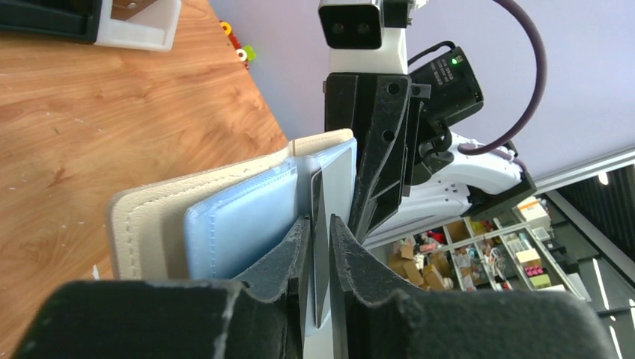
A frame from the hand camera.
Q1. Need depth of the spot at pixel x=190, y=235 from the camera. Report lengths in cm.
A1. about 8.8 cm

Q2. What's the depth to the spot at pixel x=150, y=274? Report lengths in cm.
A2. about 9.1 cm

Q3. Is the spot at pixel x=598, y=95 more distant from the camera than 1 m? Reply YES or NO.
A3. NO

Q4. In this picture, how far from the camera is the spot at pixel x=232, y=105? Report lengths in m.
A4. about 0.603 m

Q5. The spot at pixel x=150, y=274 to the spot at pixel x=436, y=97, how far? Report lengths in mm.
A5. about 281 mm

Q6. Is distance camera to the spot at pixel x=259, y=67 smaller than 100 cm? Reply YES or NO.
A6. YES

